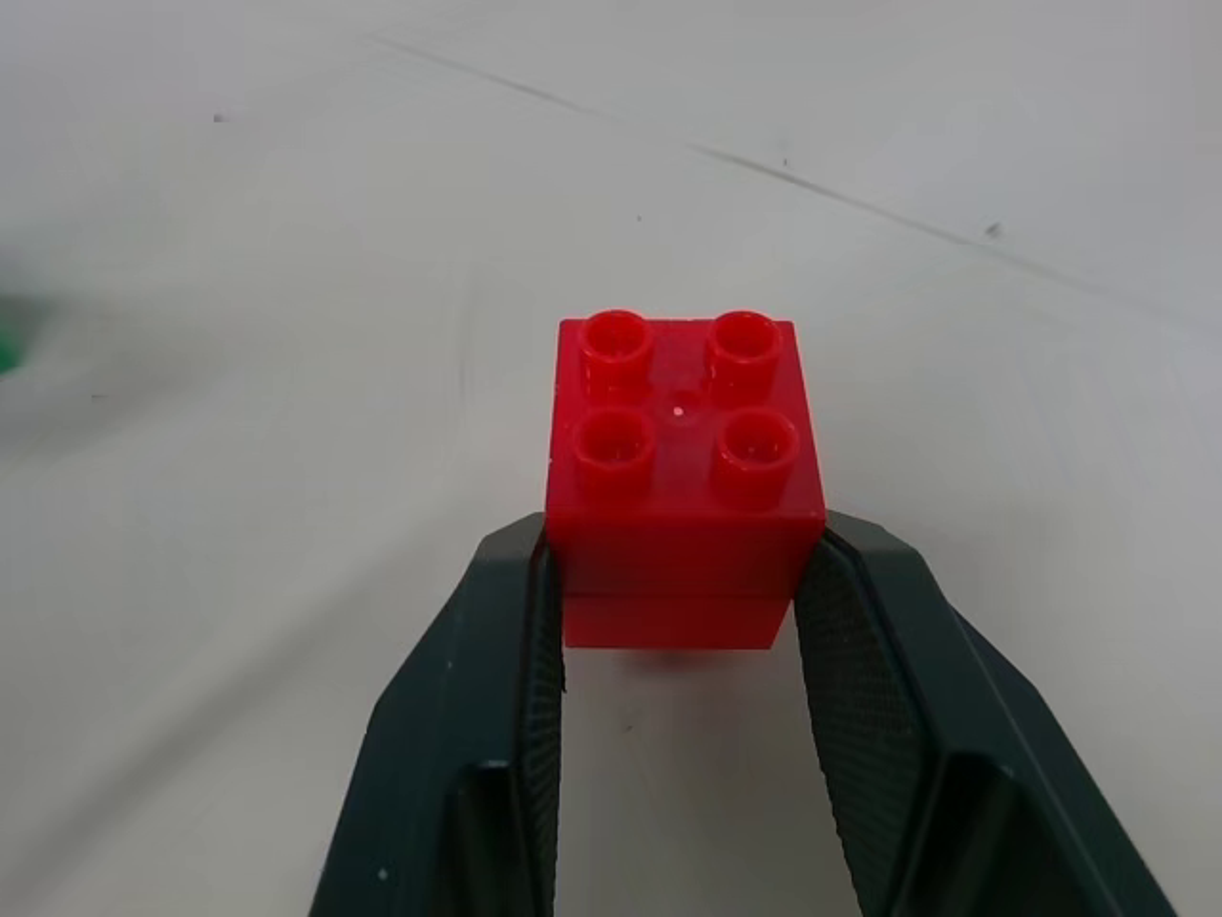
Verify: width of the red cube at pixel (684, 461) > 6 cm? Answer: No.
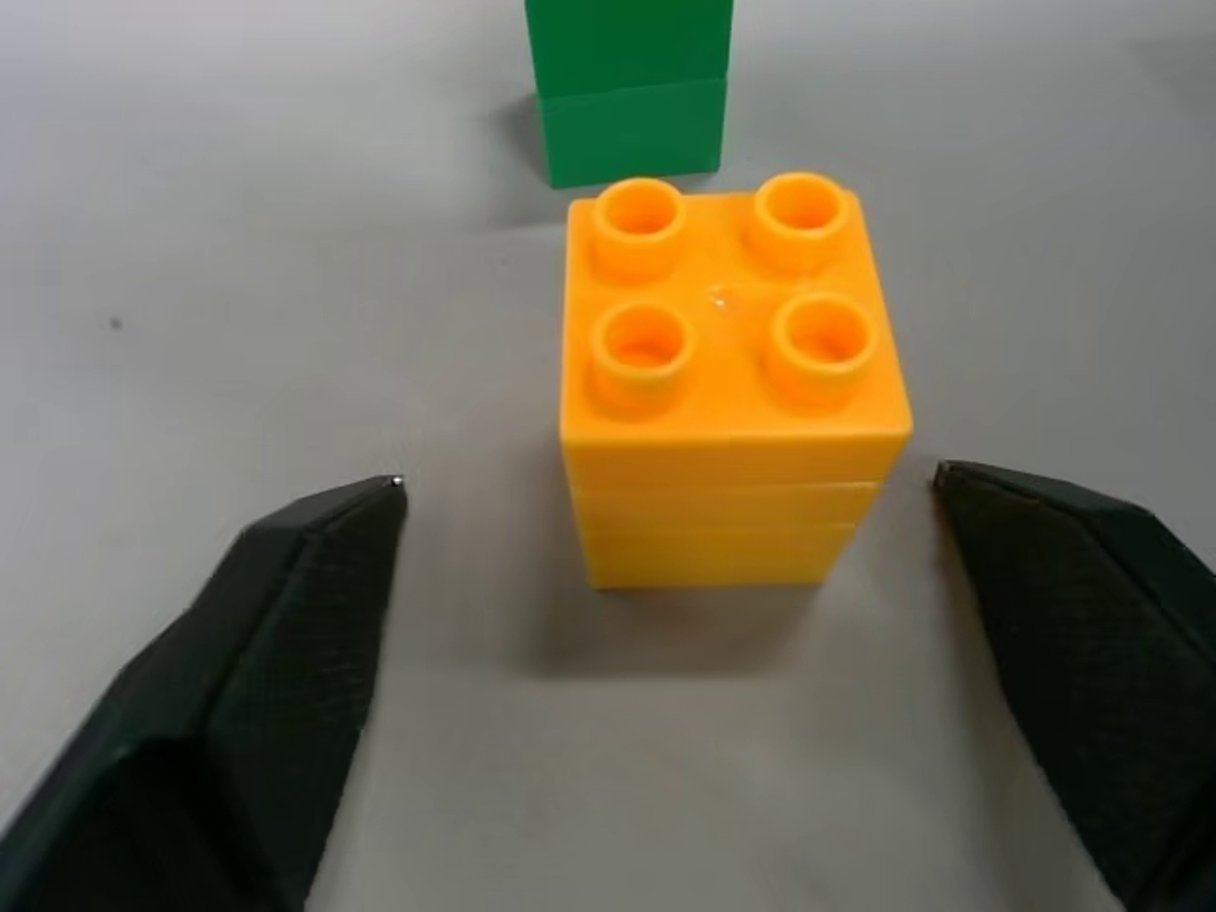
Verify: width of the yellow-orange cube at pixel (726, 379) > 2 cm? Answer: Yes.
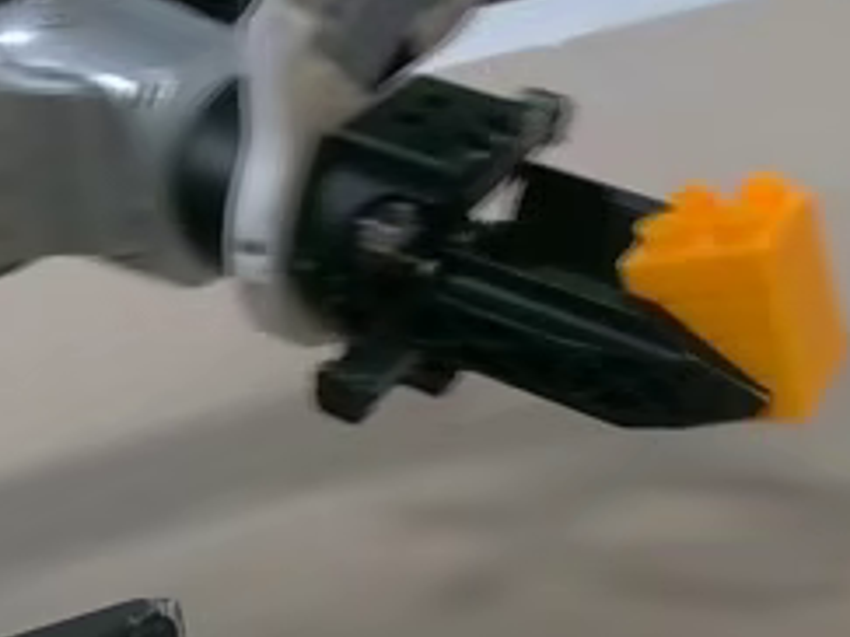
Verify: width of the held yellow-orange cube at pixel (736, 292) > 4.7 cm? Answer: No.
